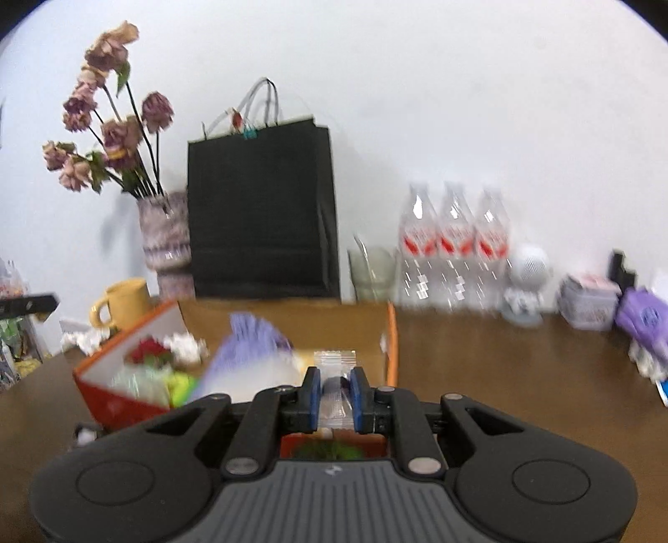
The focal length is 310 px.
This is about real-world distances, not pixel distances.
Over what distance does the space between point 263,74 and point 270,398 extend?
0.622 metres

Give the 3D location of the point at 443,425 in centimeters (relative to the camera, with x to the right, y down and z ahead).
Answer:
(3.3, 3.7, 8.4)

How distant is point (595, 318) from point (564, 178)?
0.262 metres

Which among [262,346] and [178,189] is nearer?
[262,346]

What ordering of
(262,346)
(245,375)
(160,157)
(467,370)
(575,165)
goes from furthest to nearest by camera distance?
(160,157) → (575,165) → (467,370) → (262,346) → (245,375)

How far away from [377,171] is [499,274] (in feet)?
0.907

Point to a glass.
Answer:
(372, 272)

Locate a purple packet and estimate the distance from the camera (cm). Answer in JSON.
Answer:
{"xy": [251, 338], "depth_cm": 33.1}

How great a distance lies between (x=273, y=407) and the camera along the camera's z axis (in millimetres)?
84

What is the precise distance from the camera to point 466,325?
1.580ft

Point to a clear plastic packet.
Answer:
[334,389]

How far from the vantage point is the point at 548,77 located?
1.157ft

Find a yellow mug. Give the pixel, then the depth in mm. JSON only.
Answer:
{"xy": [123, 301], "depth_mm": 491}

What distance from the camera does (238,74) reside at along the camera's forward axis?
0.483m

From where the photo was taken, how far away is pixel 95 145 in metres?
0.602

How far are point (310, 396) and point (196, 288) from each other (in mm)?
514

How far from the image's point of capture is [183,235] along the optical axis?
0.542m

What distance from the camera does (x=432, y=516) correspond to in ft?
0.134

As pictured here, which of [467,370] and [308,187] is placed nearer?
[467,370]

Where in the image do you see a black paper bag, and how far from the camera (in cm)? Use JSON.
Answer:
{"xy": [261, 209], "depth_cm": 46.8}

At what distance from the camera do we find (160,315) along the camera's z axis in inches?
15.94

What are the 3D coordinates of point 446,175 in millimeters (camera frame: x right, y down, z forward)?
(193, -218, 483)
